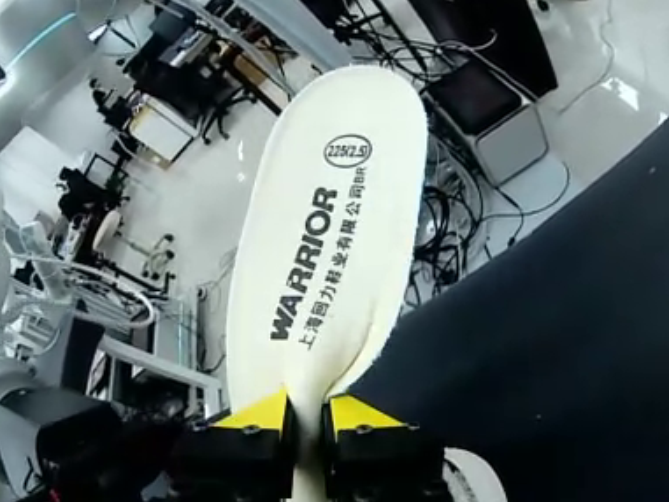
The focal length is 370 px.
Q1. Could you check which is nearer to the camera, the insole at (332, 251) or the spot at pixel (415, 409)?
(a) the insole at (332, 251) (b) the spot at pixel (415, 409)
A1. a

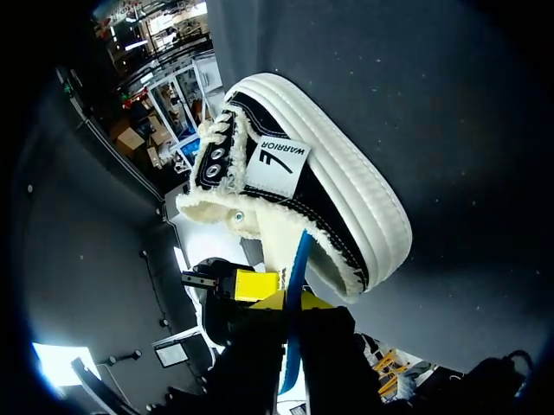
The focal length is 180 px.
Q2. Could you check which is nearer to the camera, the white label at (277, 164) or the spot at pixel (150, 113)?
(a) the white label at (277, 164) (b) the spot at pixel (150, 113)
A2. a

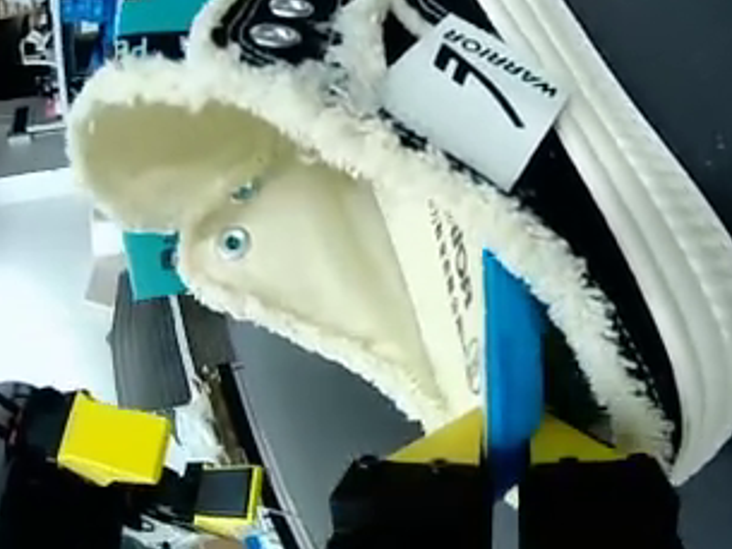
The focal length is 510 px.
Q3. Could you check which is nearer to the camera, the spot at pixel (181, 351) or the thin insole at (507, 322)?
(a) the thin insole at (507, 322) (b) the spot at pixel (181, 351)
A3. a

